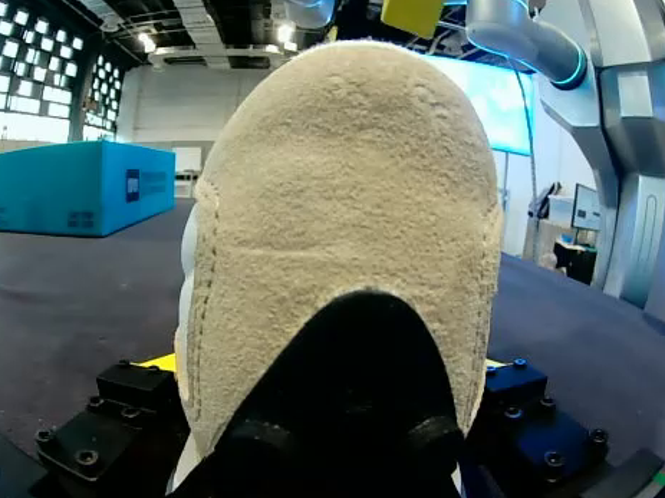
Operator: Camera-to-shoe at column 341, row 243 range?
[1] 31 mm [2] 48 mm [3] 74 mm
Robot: 2
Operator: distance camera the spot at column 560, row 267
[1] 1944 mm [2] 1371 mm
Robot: 1
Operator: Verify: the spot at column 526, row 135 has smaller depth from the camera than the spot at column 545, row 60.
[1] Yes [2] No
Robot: 2
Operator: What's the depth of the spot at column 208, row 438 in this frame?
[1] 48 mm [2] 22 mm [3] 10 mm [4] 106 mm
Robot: 1
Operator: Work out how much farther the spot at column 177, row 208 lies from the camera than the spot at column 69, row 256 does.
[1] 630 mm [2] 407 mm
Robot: 2
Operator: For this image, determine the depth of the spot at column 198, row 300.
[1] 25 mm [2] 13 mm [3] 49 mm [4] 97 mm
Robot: 3
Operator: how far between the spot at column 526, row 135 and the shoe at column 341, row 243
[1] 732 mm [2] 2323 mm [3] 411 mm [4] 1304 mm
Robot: 2
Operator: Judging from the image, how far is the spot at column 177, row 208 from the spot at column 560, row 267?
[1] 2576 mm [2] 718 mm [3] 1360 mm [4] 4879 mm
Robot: 1
